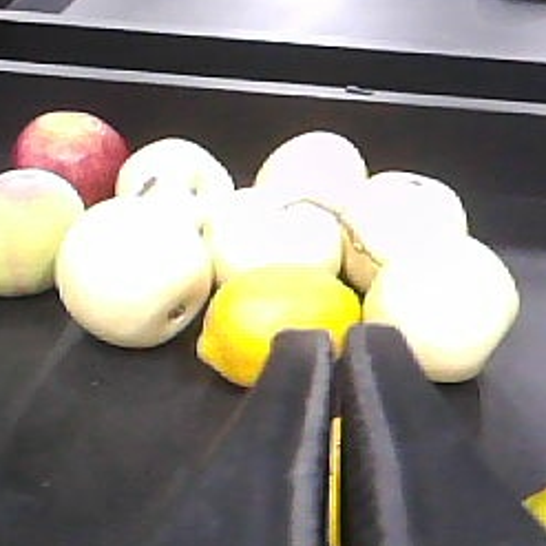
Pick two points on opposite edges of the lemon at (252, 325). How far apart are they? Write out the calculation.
Actual size: about 8.6 cm
Opposite edges: (196, 350), (345, 286)
Size in the image = sqrt((345 - 196)^2 + (350 - 286)^2) = 162 px
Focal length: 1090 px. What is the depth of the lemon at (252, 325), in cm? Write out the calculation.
Depth = focal length * actual size / size in the image = 1090 * 8.6 / 162 = 57.9 cm
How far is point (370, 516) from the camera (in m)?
0.089
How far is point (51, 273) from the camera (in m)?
0.658
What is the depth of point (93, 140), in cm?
73.6
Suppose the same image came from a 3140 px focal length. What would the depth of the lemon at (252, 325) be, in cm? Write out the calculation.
Depth = focal length * actual size / size in the image = 3140 * 8.6 / 162 = 166.7 cm
